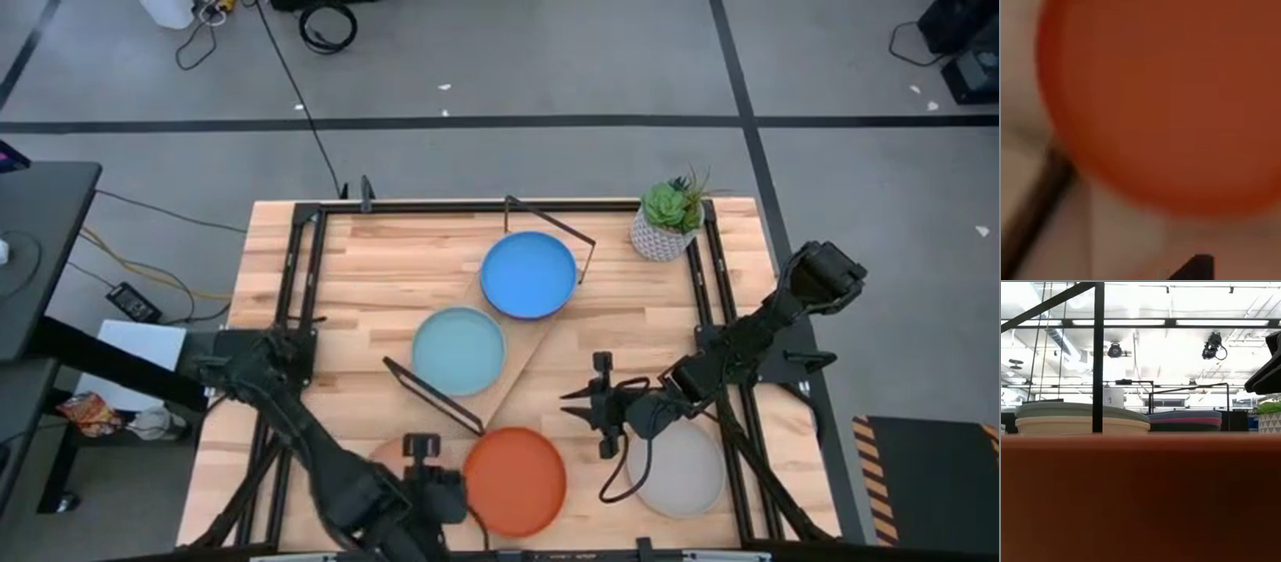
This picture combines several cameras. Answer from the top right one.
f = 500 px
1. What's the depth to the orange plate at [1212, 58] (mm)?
301 mm.
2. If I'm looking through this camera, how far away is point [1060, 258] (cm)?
31.0 cm.
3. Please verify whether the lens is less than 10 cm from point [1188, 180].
No.
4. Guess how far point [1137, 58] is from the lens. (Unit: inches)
12.2 in.
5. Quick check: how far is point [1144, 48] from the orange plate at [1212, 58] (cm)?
4.2 cm.
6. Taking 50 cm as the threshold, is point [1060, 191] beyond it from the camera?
No.
